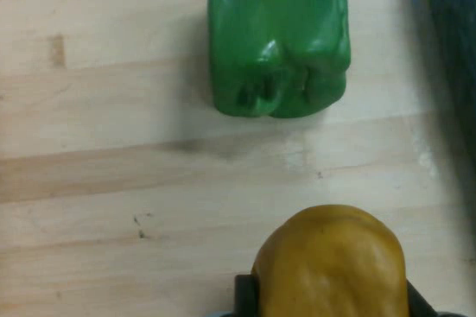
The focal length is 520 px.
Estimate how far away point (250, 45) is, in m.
0.209
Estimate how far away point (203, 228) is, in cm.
25.6
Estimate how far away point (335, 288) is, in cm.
15.1
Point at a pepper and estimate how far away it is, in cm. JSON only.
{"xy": [280, 53], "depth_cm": 21.0}
